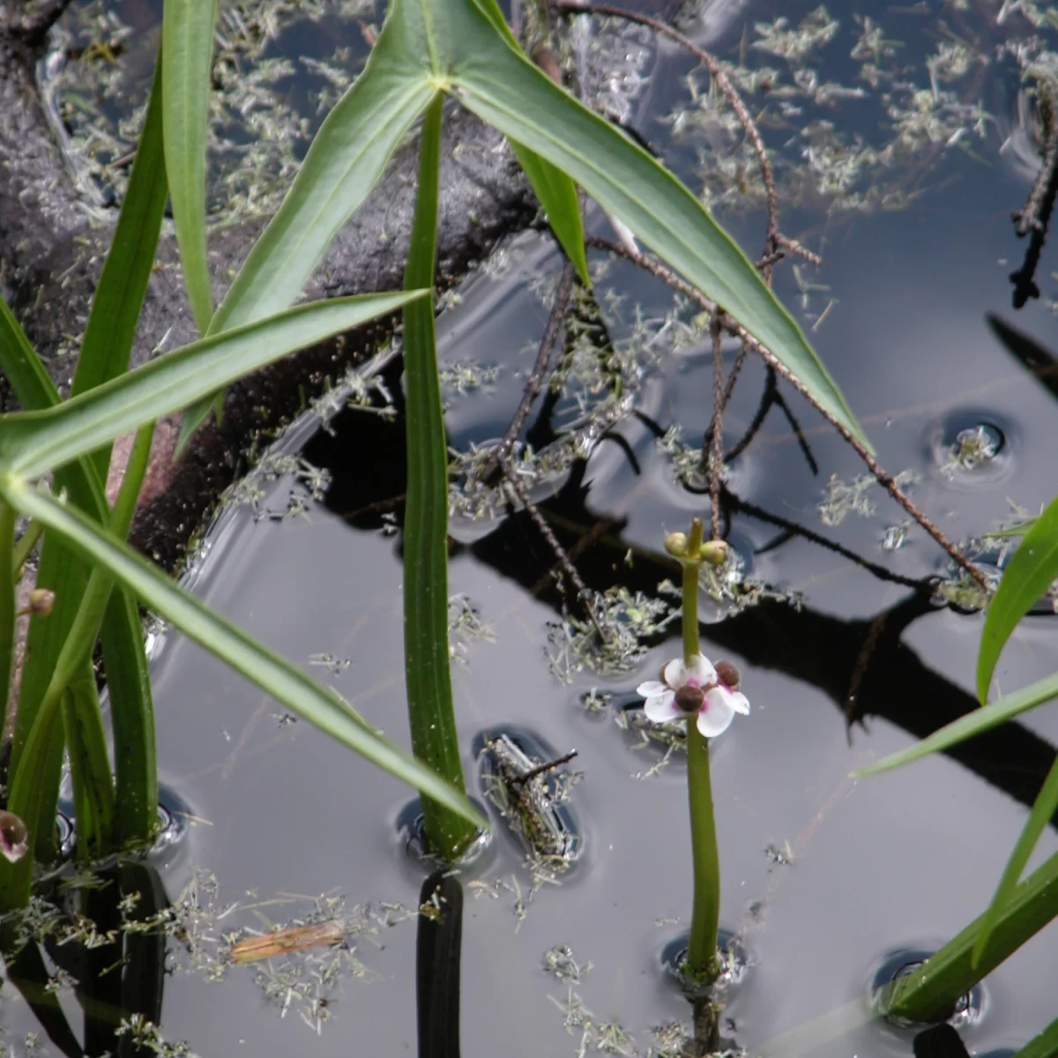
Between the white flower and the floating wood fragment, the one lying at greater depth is the floating wood fragment.
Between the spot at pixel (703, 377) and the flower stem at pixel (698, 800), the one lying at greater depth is the spot at pixel (703, 377).
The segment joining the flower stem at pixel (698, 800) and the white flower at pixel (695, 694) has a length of 3 cm.
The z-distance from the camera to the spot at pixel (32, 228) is 59 cm.
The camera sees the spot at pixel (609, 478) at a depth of 56 cm.
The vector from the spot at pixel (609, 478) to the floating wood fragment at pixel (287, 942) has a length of 18 cm.
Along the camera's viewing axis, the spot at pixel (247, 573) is 54 cm out.
